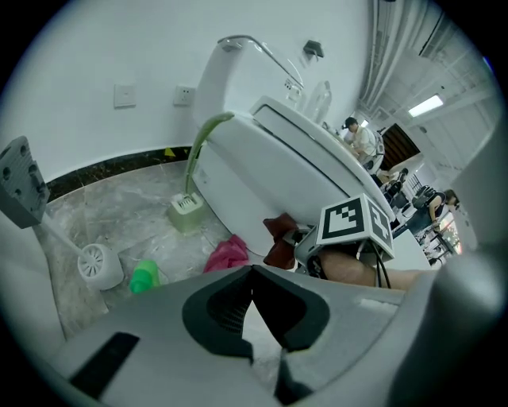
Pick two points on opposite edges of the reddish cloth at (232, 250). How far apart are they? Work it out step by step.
True size ≈ 13.8 cm
Edge pixels: (209, 256), (246, 248)
Apparent size = √((246 − 209)² + (256 − 248)²) = 38 px
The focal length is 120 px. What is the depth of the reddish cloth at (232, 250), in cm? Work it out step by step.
Distance from the camera = focal length × true size / apparent size = 120 × 13.8 / 38 = 43.6 cm
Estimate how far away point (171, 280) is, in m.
0.285
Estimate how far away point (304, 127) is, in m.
0.166
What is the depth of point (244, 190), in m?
0.391
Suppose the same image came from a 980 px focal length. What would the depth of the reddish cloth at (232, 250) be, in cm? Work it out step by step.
Distance from the camera = focal length × true size / apparent size = 980 × 13.8 / 38 = 355.9 cm
